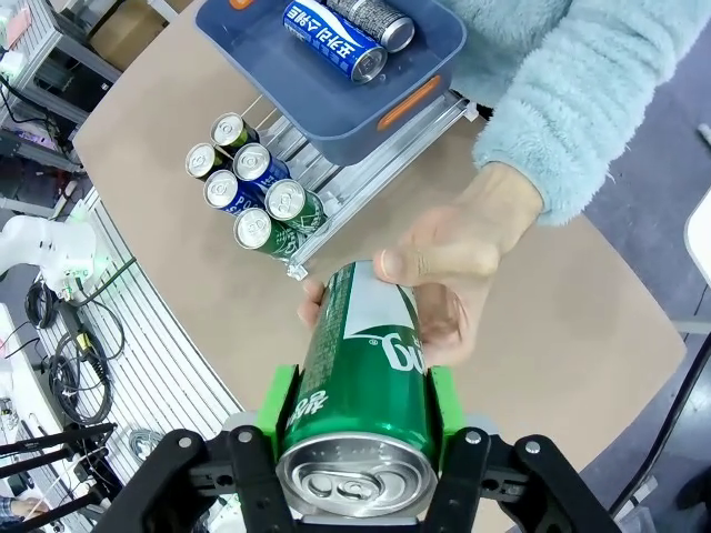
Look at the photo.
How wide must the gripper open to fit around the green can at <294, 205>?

4.9 cm, roughly.

